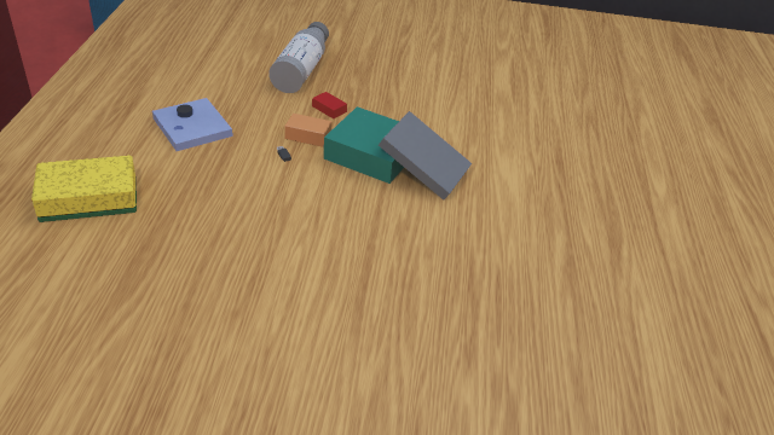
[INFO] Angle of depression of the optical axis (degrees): 41
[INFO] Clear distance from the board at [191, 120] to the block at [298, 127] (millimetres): 59
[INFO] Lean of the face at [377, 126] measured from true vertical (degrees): 90
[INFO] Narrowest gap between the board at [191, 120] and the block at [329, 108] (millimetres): 112
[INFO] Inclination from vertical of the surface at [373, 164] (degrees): 0
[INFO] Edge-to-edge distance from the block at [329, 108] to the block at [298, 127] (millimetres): 32
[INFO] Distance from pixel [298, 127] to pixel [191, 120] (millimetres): 124
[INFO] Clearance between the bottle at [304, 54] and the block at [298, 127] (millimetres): 68
